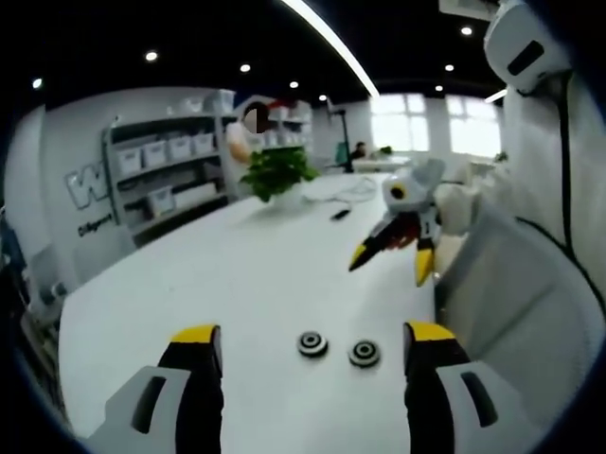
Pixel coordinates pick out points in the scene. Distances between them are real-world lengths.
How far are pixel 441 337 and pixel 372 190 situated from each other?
1153mm

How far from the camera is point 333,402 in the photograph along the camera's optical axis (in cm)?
17.5

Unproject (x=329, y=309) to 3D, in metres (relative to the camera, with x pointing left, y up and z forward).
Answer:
(-0.036, -0.137, 0.336)

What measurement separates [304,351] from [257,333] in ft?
0.326

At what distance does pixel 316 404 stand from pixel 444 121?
553.1 centimetres

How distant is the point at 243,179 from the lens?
33.51 inches

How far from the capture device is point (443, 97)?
3284 millimetres

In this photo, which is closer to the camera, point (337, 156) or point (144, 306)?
point (144, 306)

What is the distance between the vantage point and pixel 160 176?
2055 millimetres

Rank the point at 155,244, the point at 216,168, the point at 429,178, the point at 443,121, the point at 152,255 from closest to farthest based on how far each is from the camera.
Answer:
the point at 429,178 < the point at 152,255 < the point at 155,244 < the point at 216,168 < the point at 443,121

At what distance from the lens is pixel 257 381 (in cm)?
21.1

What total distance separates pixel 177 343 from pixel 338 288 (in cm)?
34.4

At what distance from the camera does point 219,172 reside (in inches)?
113.49

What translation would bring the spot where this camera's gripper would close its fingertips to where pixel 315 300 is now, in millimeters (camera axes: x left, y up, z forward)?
(-10, -70, 249)

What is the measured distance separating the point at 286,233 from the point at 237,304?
1.179ft

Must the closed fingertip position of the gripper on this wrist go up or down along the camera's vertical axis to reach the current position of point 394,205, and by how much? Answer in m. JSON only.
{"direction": "up", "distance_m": 0.102}

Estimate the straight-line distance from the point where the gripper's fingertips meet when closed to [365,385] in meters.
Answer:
0.167

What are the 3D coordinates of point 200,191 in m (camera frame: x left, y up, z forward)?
(1.446, 0.543, 2.381)

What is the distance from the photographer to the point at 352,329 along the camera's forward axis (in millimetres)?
284

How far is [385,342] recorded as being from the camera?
0.247m

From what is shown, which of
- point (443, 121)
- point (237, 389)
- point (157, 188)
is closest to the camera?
point (237, 389)

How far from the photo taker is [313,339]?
0.258 metres

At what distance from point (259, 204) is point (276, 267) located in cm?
75.7

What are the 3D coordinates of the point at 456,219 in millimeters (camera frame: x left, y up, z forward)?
(-262, 22, 286)

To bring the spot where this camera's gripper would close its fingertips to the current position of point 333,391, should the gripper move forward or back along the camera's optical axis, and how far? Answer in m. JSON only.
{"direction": "forward", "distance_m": 0.075}

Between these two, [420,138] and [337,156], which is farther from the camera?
[420,138]

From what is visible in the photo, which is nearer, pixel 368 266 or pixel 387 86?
pixel 368 266
